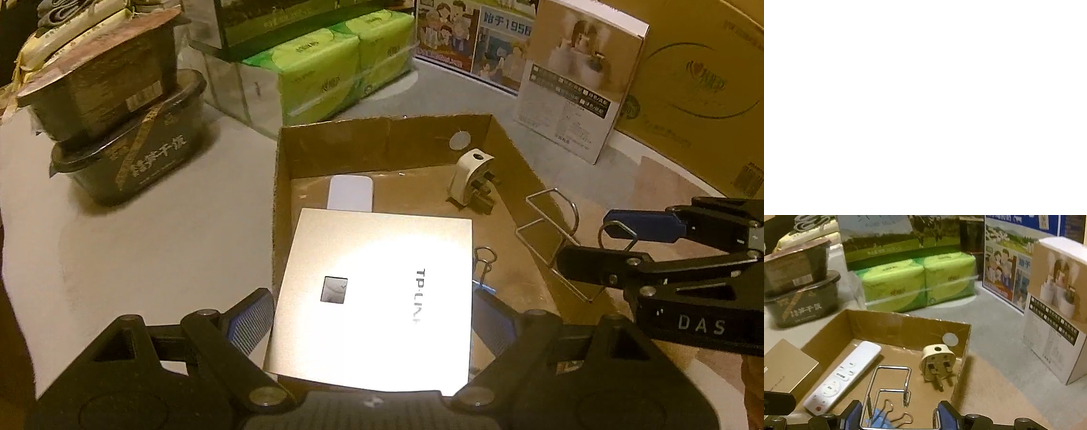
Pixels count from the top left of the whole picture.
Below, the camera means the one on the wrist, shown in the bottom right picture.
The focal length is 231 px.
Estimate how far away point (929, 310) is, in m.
0.485
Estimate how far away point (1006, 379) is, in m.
0.309
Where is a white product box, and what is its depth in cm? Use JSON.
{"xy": [1076, 310], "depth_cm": 23.2}
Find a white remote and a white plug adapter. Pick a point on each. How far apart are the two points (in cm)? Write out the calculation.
White remote: pixel (842, 377), depth ≈ 32.0 cm
White plug adapter: pixel (936, 362), depth ≈ 29.8 cm
Gap across the image ≈ 13.1 cm
Depth gap = 32.0 − 29.8 = 2.2 cm
Total distance = √(gap across the image² + depth gap²) = √(13.1² + 2.2²) = 13.3 cm
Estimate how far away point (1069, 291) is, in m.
0.236
